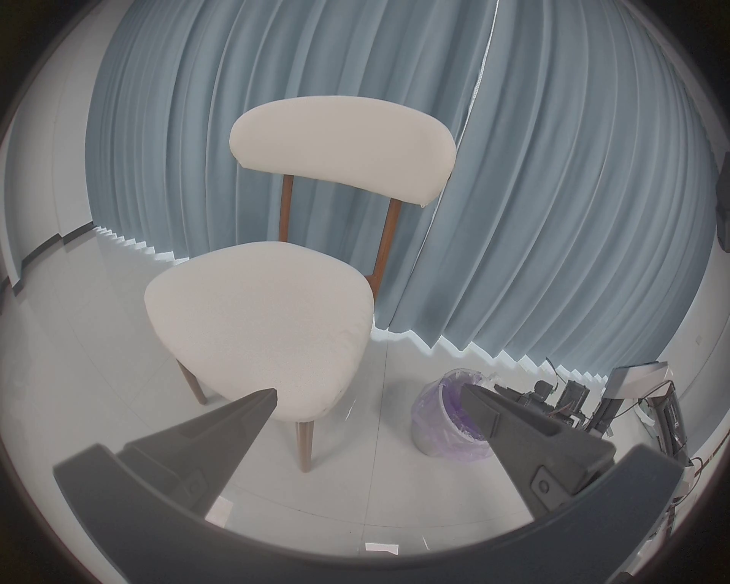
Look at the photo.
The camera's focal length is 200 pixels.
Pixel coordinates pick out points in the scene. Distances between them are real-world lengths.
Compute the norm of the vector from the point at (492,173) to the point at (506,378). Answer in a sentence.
Measured in 3D, the distance from the point at (492,173) to the point at (506,378) is 38 inches.
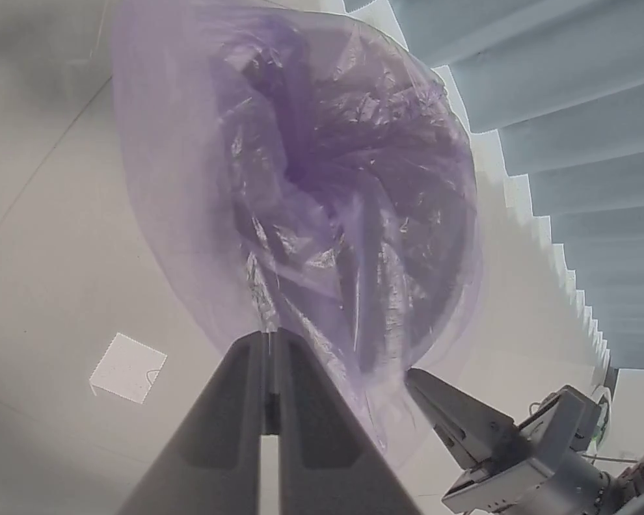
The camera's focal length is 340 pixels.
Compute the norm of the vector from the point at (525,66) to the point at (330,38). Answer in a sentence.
Measured in 3D, the distance from the point at (525,66) to the point at (330,38) is 23 inches.
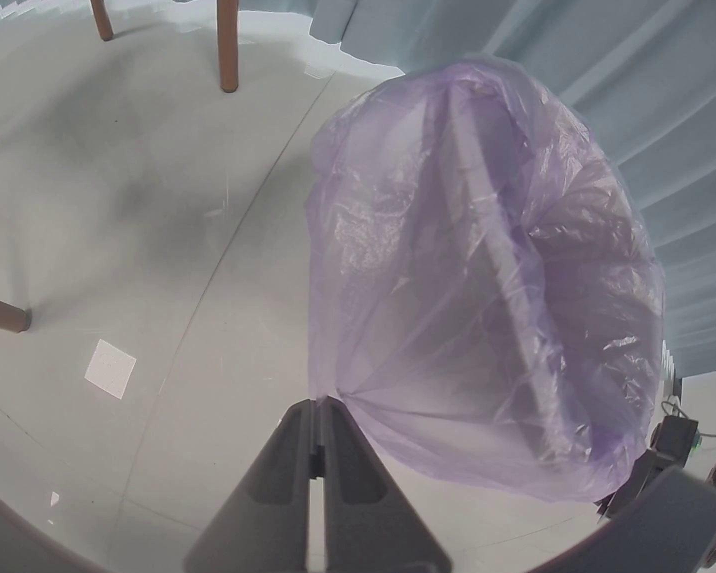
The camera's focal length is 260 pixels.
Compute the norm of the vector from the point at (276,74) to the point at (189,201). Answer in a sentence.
Measured in 3D, the distance from the point at (276,74) to the point at (189,201) is 11 inches.
